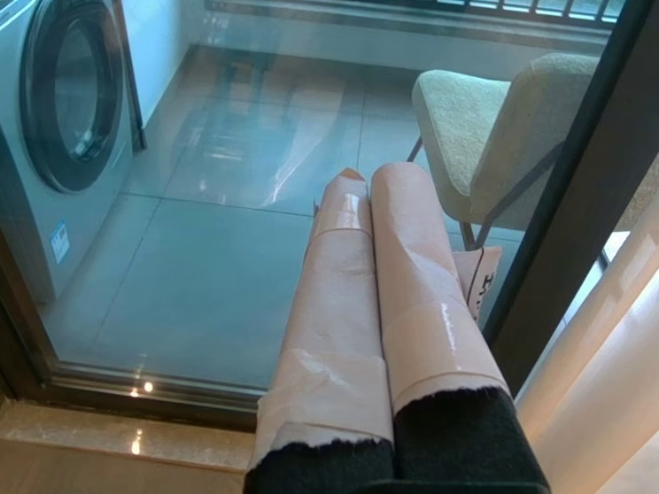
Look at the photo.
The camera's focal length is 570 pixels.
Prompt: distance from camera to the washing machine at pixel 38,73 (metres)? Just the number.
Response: 0.73

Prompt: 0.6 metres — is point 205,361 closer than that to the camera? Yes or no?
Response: No

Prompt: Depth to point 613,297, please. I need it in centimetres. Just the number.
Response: 65

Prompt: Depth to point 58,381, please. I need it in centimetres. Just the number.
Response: 122

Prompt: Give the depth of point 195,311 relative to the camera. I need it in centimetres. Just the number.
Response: 107

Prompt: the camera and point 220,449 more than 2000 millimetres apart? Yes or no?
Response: No

